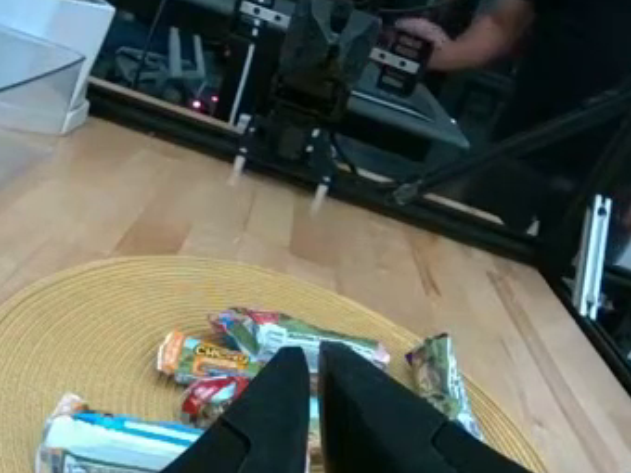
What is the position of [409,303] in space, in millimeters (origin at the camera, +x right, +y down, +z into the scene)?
(86, 64, 582)

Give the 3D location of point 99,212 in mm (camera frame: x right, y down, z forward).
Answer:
(-193, -22, 516)

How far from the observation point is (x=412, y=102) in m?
1.18

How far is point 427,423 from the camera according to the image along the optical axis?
0.07 m

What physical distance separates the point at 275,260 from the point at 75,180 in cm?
20.7

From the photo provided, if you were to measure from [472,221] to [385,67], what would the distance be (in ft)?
1.02

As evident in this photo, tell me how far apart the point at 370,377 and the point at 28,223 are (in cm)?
43.8

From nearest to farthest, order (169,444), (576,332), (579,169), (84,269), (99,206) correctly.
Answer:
1. (169,444)
2. (84,269)
3. (99,206)
4. (576,332)
5. (579,169)

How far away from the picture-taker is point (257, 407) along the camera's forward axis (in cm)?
7.5

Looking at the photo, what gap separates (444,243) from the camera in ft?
2.57

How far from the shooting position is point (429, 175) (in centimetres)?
78.5

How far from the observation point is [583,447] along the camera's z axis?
466 millimetres

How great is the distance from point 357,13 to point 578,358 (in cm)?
39.3

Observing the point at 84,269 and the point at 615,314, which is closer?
the point at 84,269

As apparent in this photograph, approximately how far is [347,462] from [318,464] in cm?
27.9

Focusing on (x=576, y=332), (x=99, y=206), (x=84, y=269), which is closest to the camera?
(x=84, y=269)

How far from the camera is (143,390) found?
341 millimetres

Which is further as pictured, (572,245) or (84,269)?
(572,245)

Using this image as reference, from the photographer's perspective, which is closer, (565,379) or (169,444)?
(169,444)

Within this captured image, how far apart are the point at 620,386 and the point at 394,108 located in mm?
648

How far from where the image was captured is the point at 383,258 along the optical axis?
66.1 cm

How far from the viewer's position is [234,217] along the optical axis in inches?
24.24

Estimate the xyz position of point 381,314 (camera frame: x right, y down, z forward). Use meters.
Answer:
(0.056, 0.069, 0.540)
